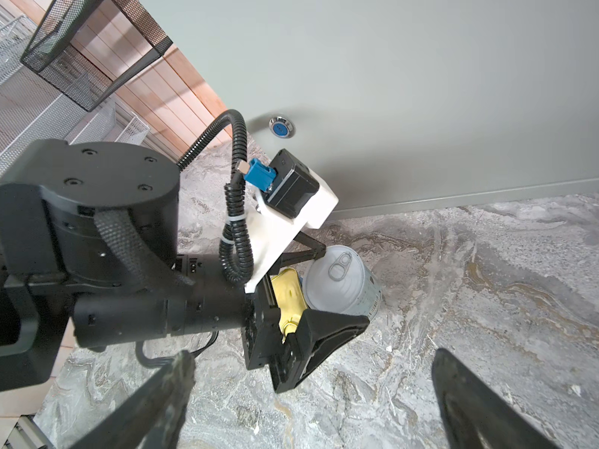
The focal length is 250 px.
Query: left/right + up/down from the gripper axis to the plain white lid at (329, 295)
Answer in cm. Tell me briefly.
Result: Shift 2.2 cm right and 10.0 cm down.
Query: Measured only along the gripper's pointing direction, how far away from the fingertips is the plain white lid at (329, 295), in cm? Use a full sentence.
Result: Along the tool axis, the plain white lid at (329, 295) sits beyond the tool tip by 14.3 cm.
